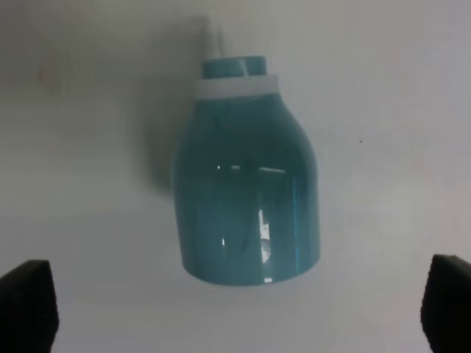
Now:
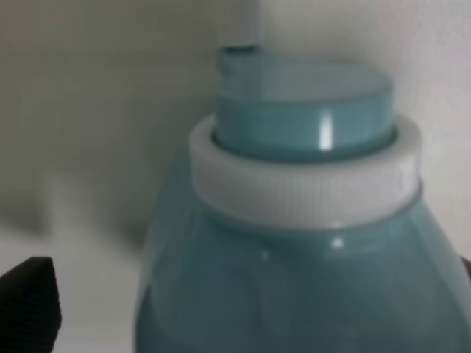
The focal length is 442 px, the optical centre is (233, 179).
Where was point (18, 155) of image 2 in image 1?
[110, 128]
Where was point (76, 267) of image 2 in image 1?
[135, 196]
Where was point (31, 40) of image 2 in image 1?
[123, 68]
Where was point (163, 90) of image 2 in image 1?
[188, 92]
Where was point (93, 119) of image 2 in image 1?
[150, 108]
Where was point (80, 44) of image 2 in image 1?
[147, 69]
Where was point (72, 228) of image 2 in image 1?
[135, 171]
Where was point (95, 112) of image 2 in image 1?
[152, 104]
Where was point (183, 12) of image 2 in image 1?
[198, 54]
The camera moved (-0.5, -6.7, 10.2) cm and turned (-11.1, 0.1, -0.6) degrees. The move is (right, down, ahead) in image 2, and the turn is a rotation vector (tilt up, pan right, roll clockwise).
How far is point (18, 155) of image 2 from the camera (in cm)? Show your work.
Match in image 1: (110, 128)
Lens distortion: small
Corrected for the turn = (110, 128) rotated by (11.1, -0.1, 0.6) degrees = (105, 37)
Parallax in y = 37 - 155 = -118 px
Pixels from centre = 37 - 179 = -142 px
Depth = (focal length * move down - pixels from centre * move ahead) / parallax = (442 * (-6.7) - (-142) * 10.2) / (-118) = (-2961.4 - (-1448.4)) / (-118) = -1513 / (-118) = 12.8 cm
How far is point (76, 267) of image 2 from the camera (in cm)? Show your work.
Match in image 1: (135, 196)
Lens distortion: small
Corrected for the turn = (135, 196) rotated by (11.1, -0.1, 0.6) degrees = (133, 109)
Parallax in y = 109 - 267 = -158 px
Pixels from centre = 109 - 179 = -70 px
Depth = (focal length * move down - pixels from centre * move ahead) / parallax = (442 * (-6.7) - (-70) * 10.2) / (-158) = (-2961.4 - (-714)) / (-158) = -2247.4 / (-158) = 14.2 cm
